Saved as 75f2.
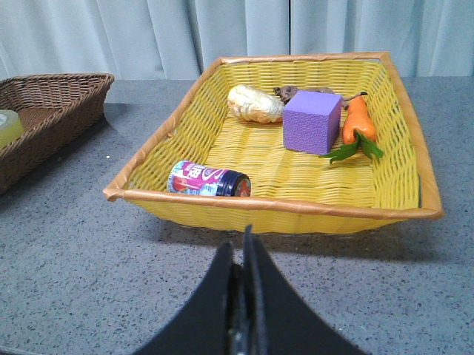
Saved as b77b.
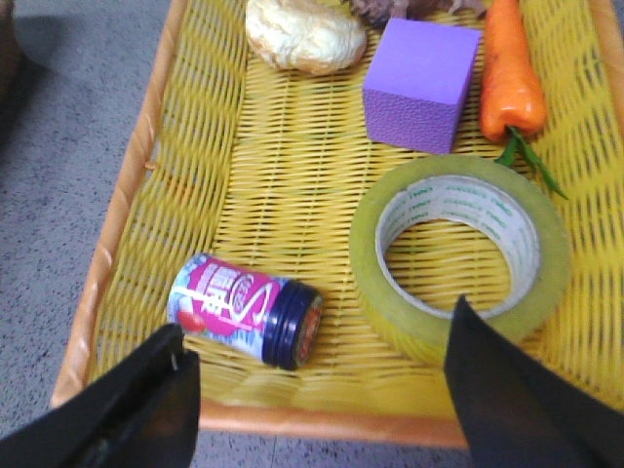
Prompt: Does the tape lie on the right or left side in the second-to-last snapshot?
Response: left

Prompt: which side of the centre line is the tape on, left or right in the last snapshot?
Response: right

